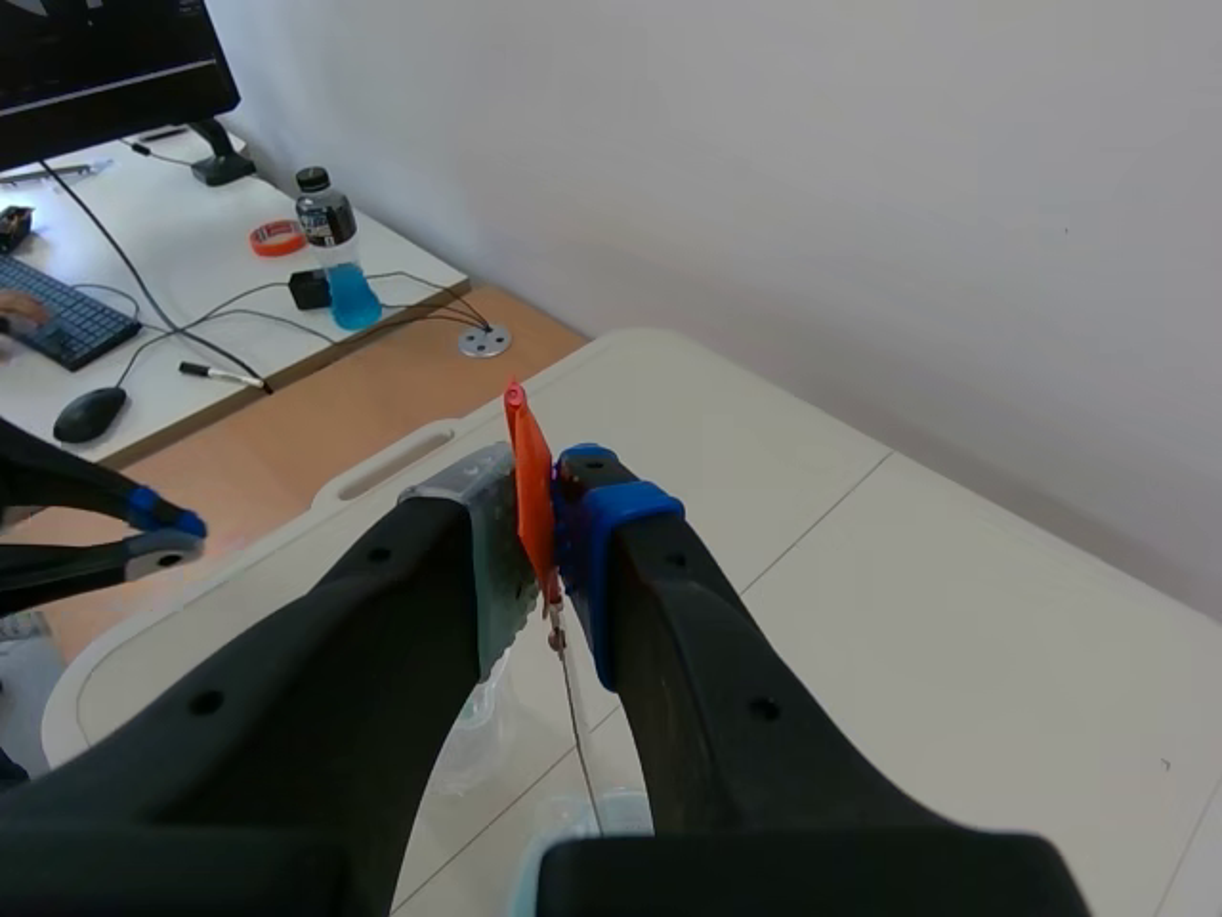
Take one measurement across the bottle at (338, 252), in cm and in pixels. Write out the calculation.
True span ≈ 22.9 cm
Edges: (308, 168), (366, 328)
Span in the image = √((366 - 308)² + (328 - 168)²) = 170 px
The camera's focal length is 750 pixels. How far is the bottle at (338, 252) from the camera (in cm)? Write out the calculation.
Distance from the camera = focal length × true span / span in the image = 750 × 22.9 / 170 = 101.0 cm
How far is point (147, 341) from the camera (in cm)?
106.9
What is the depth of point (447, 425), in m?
0.620
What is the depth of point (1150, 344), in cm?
53.3
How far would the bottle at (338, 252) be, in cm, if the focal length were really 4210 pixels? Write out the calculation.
Distance from the camera = focal length × true span / span in the image = 4210 × 22.9 / 170 = 567.1 cm
